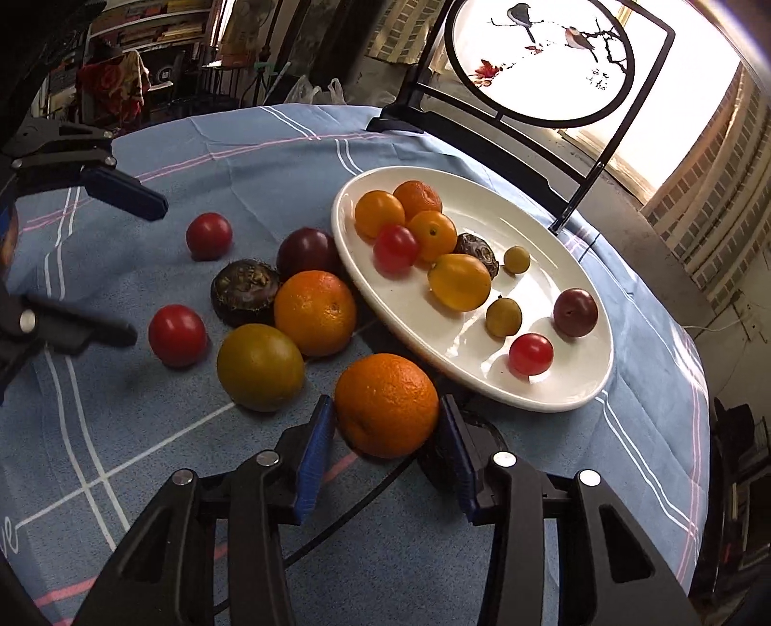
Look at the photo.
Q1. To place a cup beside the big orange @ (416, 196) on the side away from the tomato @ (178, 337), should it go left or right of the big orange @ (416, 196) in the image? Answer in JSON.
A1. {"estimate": "right"}

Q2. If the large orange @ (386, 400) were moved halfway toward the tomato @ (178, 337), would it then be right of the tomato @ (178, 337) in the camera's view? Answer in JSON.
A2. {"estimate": "yes"}

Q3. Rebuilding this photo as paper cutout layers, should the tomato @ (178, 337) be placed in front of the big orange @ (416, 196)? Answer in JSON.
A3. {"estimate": "yes"}

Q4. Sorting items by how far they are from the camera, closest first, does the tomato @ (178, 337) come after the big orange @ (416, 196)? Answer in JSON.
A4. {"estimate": "no"}

